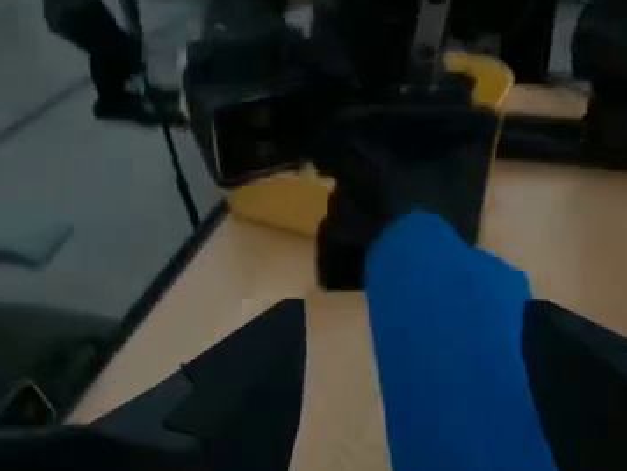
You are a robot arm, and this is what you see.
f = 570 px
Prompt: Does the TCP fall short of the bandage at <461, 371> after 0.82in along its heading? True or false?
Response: true

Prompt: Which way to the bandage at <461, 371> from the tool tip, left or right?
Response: The answer is right.

